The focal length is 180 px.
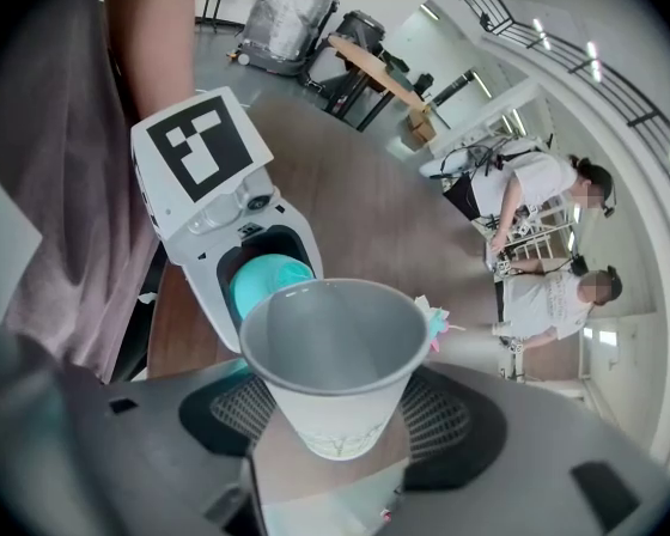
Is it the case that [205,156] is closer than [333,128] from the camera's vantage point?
Yes

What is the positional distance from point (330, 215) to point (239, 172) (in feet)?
0.73

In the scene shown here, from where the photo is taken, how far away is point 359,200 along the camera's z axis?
1.197 feet

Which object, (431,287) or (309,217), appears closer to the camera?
(309,217)

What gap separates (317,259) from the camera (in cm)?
19.1

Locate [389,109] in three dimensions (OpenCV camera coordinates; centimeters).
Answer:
(94.9, -279.3, 249.3)

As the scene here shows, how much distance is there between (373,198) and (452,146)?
3.61 meters

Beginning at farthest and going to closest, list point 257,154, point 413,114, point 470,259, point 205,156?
point 413,114
point 470,259
point 257,154
point 205,156

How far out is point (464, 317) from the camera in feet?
1.63

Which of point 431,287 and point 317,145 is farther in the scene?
point 431,287

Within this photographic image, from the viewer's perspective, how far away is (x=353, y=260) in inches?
12.62

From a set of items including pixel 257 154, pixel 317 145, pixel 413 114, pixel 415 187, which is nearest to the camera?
pixel 257 154

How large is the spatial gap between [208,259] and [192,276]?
0.060 ft

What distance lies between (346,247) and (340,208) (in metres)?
0.08

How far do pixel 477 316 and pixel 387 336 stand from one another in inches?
27.79

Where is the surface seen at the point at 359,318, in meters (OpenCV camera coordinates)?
(0.015, 0.031, 0.105)

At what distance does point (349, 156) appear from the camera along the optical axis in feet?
1.27

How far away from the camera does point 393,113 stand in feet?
8.26

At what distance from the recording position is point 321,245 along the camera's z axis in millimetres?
294

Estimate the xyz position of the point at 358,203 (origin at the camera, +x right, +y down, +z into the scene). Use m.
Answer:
(0.048, -0.133, 0.360)

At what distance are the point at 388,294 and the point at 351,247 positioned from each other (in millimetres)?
233

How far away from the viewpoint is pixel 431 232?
48.8 centimetres

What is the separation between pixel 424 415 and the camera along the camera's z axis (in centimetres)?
6.1
